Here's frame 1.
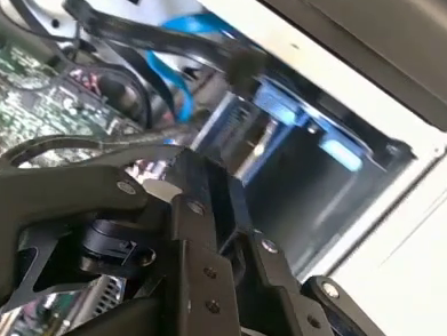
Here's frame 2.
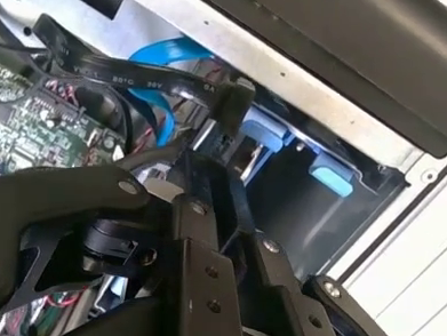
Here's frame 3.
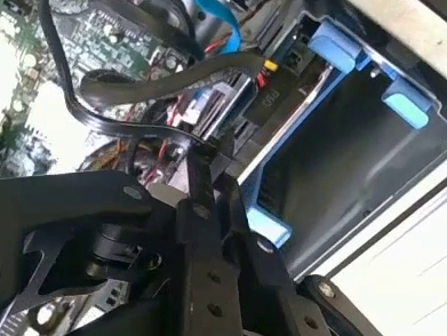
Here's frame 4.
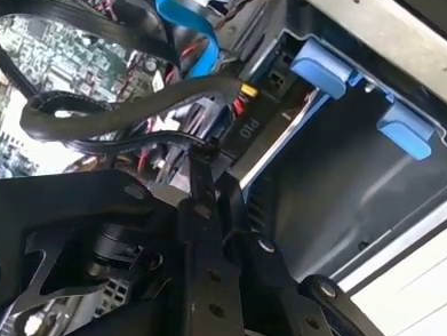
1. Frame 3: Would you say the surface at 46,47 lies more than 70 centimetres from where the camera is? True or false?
False
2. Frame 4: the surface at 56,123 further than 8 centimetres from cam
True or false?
True
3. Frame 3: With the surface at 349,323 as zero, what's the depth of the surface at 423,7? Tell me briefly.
2.7 centimetres.
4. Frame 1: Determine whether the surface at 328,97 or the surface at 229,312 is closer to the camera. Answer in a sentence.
The closer one is the surface at 229,312.
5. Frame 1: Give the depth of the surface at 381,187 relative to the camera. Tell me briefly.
Around 17.6 centimetres.
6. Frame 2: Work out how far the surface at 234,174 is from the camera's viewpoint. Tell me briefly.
Roughly 15.4 centimetres.
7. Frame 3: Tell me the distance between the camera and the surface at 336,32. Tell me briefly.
Looks like 15.4 centimetres.
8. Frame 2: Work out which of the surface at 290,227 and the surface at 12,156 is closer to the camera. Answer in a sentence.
That's the surface at 290,227.
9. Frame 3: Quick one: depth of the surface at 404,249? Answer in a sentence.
It's roughly 37.3 centimetres from the lens.
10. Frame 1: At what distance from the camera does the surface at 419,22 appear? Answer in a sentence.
I'd estimate 14.9 centimetres.
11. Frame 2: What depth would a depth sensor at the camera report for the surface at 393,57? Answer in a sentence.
It's about 14.2 centimetres away.
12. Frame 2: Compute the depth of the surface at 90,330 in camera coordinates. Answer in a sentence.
It's about 7.3 centimetres away.
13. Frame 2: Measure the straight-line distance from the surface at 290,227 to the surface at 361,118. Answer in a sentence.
It comes to 9.2 centimetres.
